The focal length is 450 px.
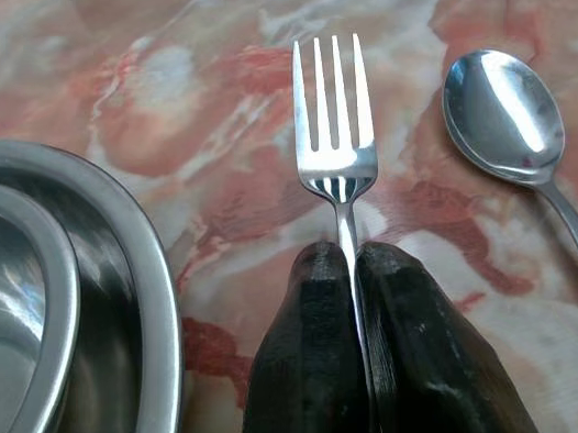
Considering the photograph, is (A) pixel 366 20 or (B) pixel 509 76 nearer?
(B) pixel 509 76

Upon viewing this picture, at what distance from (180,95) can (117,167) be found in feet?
0.17

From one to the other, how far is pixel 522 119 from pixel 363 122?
0.06 m

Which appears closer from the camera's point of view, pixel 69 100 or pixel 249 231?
pixel 249 231

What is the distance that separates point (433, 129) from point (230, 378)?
121 mm

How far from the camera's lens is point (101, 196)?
11.9 cm

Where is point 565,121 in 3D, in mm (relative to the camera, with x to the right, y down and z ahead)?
(107, -37, 166)

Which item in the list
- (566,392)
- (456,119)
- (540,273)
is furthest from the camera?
(456,119)

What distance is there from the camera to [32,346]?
0.14m

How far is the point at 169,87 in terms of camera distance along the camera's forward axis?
0.23m

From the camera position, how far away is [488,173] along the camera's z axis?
157mm

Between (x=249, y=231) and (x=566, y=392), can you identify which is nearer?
(x=566, y=392)

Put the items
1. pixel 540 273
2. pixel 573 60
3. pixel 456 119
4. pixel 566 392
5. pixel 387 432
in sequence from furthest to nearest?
pixel 573 60 → pixel 456 119 → pixel 540 273 → pixel 566 392 → pixel 387 432

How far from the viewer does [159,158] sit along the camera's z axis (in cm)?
19.3

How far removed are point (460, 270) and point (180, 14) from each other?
0.23 meters

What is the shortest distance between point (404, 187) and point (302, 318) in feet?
0.33

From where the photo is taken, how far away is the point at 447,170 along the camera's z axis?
0.527 ft

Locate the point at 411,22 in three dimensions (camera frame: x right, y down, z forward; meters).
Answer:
(0.063, -0.100, 0.226)

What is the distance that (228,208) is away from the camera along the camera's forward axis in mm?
168

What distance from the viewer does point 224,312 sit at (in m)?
0.14

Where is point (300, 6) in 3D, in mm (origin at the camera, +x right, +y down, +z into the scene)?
(7, -121, 255)

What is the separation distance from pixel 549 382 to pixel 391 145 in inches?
3.88

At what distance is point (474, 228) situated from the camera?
14.4cm
